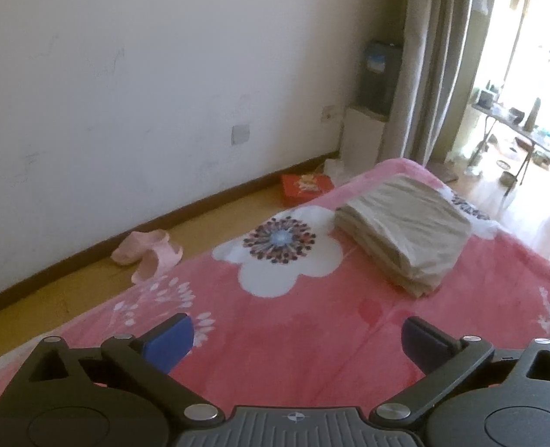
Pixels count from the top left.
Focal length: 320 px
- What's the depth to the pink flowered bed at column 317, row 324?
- 17.8 inches.
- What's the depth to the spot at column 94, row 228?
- 43.0 inches.
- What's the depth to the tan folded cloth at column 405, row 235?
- 21.8 inches.
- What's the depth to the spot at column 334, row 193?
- 27.7 inches.
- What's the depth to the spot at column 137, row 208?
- 46.4 inches.
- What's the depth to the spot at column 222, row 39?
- 39.1 inches.
